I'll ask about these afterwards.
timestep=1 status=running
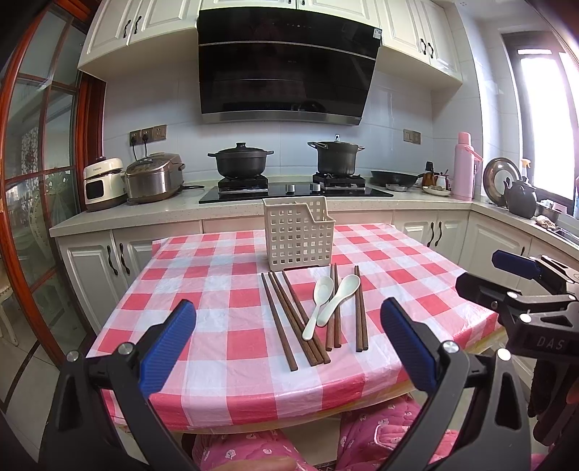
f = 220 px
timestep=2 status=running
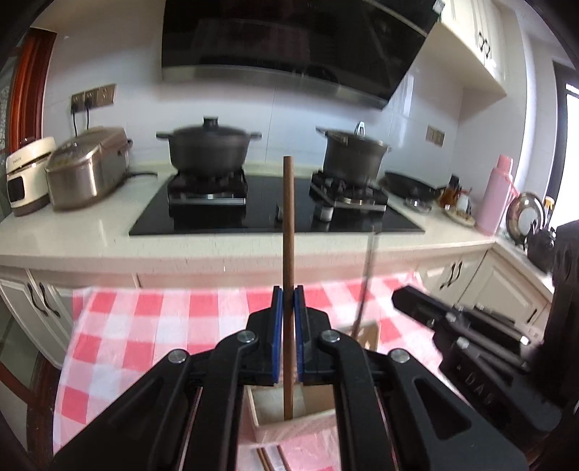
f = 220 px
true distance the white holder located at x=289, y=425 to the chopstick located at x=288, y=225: 146 mm
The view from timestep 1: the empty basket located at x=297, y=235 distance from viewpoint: 471 mm
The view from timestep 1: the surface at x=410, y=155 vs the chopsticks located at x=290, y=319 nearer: the chopsticks located at x=290, y=319
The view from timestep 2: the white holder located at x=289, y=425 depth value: 122 mm
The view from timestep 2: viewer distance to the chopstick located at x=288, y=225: 126 mm
